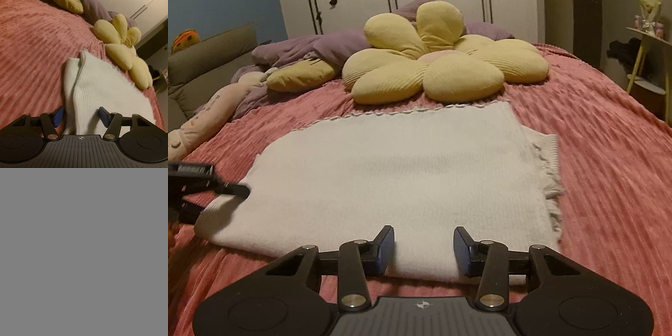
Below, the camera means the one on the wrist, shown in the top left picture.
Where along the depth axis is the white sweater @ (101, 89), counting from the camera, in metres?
approximately 0.188 metres

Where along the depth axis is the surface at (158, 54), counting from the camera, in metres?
approximately 2.247 metres

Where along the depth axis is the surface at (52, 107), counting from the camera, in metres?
approximately 0.145 metres

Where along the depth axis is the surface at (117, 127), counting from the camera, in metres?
approximately 0.073 metres

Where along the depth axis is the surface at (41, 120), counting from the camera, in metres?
approximately 0.081 metres

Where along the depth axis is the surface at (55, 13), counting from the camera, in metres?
approximately 0.338 metres

